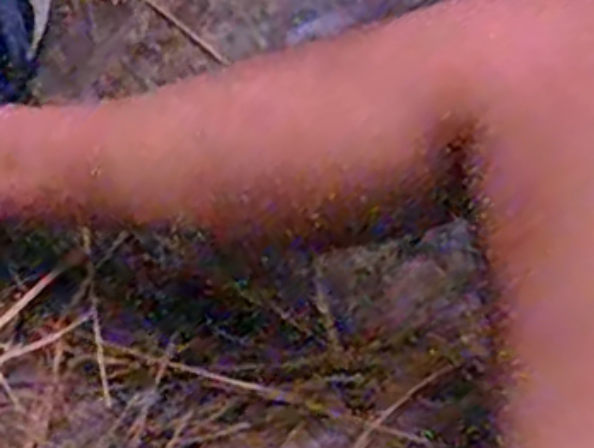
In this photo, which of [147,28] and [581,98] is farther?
[147,28]

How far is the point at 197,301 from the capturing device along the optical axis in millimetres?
732

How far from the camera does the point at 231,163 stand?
0.728 meters

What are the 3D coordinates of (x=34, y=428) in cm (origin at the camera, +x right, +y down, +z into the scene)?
(-19.2, 15.0, 69.3)

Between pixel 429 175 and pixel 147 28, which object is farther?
pixel 147 28

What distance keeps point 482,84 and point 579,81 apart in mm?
61

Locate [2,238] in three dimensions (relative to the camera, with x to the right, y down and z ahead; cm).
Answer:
(-21.9, 1.0, 71.0)

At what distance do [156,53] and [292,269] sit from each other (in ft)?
0.722

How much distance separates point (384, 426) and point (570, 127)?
244 mm

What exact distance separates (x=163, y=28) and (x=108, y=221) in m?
0.185

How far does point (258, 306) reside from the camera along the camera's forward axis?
736 mm

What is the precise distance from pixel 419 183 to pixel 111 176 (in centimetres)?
22.2

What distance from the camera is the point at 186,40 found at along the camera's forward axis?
2.681 ft

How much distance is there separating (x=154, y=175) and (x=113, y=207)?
3.9 cm

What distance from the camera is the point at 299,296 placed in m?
0.738

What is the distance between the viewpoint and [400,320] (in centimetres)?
72.7

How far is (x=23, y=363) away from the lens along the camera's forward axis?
2.317ft

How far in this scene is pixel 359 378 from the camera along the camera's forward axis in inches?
28.72

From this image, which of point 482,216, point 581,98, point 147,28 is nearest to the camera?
point 581,98

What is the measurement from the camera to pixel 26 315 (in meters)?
0.713

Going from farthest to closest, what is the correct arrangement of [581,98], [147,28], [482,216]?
[147,28], [482,216], [581,98]

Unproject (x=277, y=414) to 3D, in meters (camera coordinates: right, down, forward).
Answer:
(-0.014, 0.142, 0.726)
